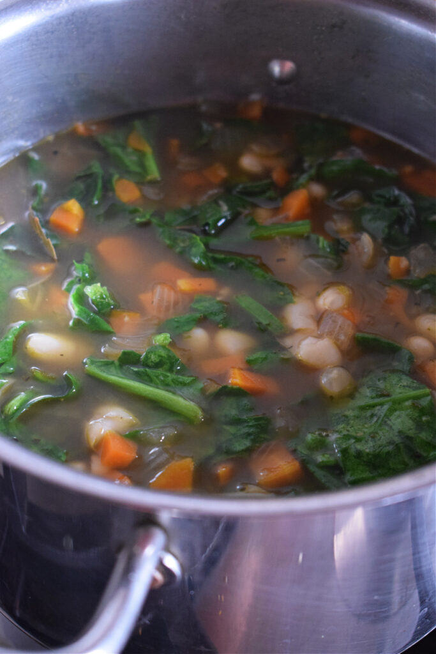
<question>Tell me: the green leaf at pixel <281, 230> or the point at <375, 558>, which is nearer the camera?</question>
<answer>Going with the point at <375, 558>.</answer>
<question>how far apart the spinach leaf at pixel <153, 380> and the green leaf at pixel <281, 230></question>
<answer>My estimate is 0.081 meters.</answer>
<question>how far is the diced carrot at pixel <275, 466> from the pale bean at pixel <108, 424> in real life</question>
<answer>That's roughly 0.048 meters.</answer>
